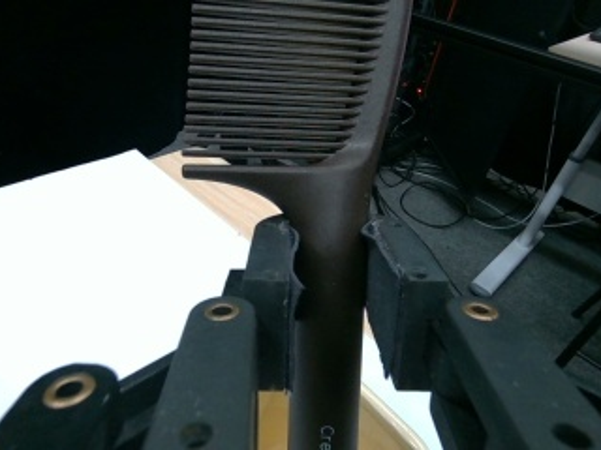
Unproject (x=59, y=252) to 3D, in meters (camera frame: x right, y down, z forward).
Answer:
(-0.211, 0.024, 0.351)

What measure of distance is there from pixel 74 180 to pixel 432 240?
1.32m

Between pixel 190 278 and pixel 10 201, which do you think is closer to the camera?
pixel 190 278

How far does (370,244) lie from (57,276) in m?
0.32

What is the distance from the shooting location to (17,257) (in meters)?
0.34

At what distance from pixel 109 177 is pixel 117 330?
212 mm

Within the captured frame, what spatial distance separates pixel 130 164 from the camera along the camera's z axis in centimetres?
47.1

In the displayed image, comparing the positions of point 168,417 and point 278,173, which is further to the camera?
point 278,173

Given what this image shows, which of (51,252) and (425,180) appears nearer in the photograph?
(51,252)

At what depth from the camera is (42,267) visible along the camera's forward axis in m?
0.34

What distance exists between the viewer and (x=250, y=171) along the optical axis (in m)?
0.09

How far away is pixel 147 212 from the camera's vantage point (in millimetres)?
409

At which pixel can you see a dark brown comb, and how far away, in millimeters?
(339, 177), 94 millimeters

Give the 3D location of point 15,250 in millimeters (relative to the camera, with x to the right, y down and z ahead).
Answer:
(-245, 22, 345)

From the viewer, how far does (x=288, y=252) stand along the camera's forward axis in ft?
0.28

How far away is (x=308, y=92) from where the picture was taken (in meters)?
0.10

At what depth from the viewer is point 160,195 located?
0.43m

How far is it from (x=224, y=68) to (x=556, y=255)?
1757mm
